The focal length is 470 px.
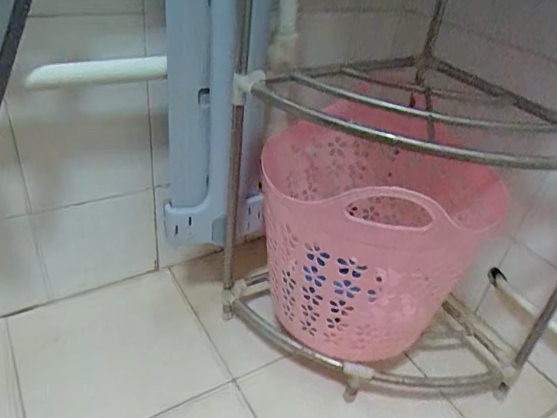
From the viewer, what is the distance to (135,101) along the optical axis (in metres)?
0.681

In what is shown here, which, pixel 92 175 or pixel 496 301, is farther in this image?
pixel 496 301

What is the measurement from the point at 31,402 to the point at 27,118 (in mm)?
470

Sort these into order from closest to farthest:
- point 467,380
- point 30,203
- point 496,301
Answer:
point 467,380, point 30,203, point 496,301

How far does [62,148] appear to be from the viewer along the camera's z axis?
72.3 centimetres

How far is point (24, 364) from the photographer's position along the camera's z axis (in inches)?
30.64

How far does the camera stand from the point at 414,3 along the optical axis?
2.538 feet

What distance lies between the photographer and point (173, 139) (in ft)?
2.526

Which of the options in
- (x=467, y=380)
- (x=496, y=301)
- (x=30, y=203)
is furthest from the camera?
(x=496, y=301)

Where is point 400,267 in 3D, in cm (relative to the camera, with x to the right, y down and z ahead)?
(14.7, 7.0, 55.9)

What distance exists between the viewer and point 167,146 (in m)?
0.783

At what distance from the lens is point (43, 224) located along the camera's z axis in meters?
0.761

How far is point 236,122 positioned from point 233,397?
1.365 feet

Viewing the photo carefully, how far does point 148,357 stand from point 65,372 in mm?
138

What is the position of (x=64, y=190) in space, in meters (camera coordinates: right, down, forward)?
(-0.362, -0.031, 0.787)

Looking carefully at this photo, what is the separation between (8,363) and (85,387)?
0.428ft

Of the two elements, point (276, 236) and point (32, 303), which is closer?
point (276, 236)

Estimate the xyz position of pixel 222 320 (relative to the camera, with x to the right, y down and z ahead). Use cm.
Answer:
(-10.6, 21.1, 87.8)

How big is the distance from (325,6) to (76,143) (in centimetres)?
44.7

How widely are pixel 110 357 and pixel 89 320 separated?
7.4 cm

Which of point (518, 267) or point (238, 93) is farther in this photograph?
point (518, 267)

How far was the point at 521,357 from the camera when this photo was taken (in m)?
0.742

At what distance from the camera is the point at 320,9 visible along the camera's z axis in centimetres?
74.4
